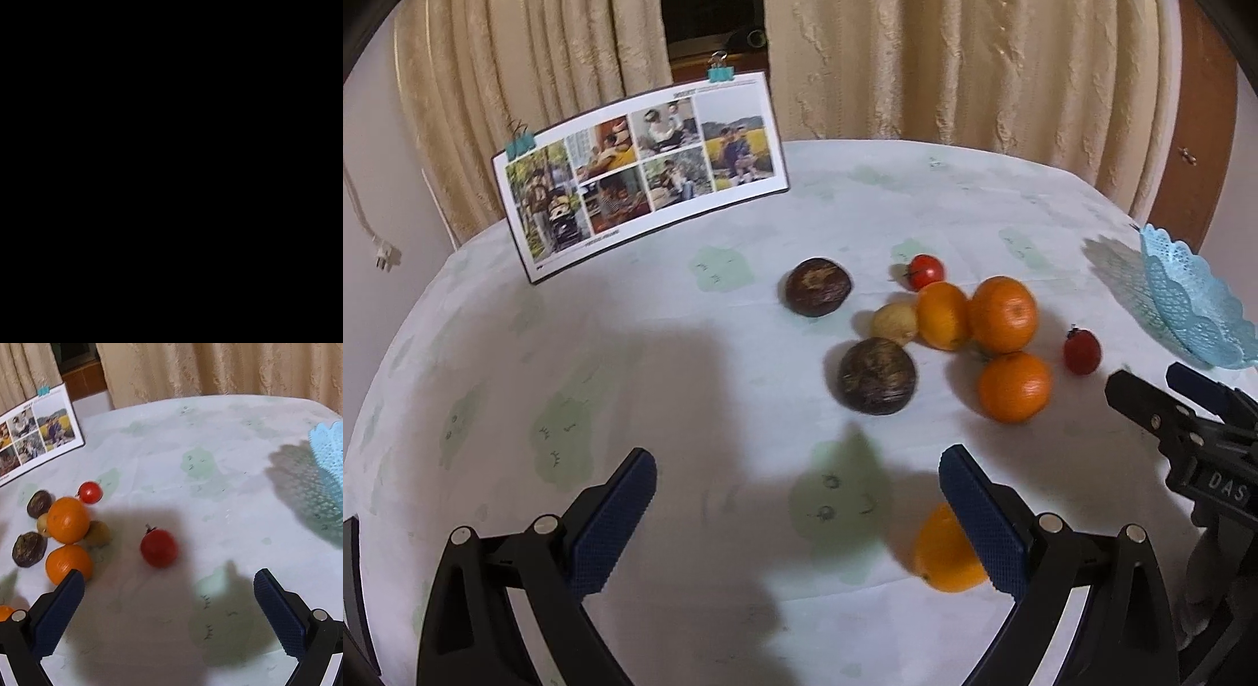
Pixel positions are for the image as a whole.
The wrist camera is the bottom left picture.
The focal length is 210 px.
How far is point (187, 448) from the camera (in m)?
0.29
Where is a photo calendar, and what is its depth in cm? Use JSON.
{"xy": [22, 439], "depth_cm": 33.6}
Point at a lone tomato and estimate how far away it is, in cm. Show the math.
Position in the image: (159, 547)
Edges: (140, 542), (178, 554)
Span in the image = √((178 − 140)² + (554 − 542)²) = 40 px
True span ≈ 2.9 cm
Distance from the camera = focal length × true span ÷ span in the image = 210 × 2.9 ÷ 40 = 15.2 cm
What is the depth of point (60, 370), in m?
0.62
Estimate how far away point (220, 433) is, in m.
0.31
